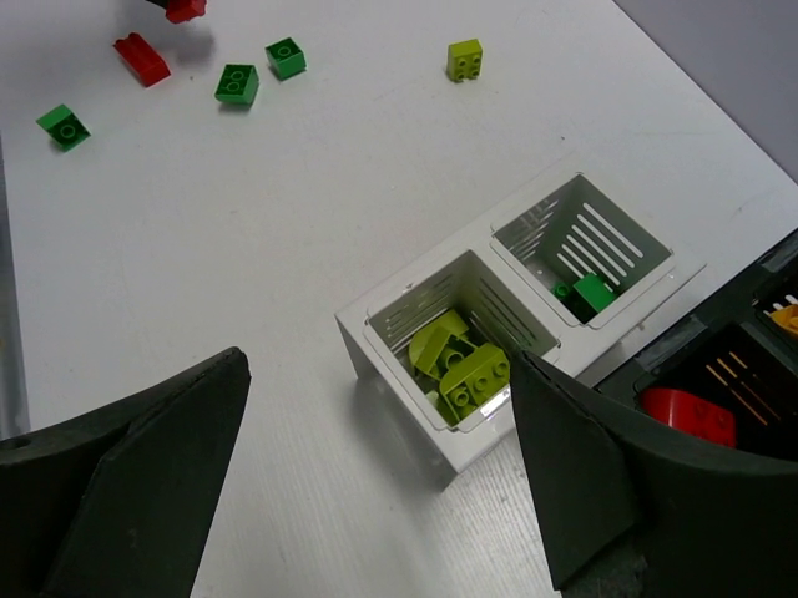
Would sliding the green brick at pixel (240, 81) rightward in the image start closing the horizontal gap to the green lego at pixel (67, 131)? Answer in JSON.
Answer: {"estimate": "no"}
An arrow in the image starts at the green brick at pixel (240, 81) and ends at the green lego at pixel (67, 131). Ignoring vertical movement, which way does it point, left or right? Answer in JSON.
Answer: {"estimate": "left"}
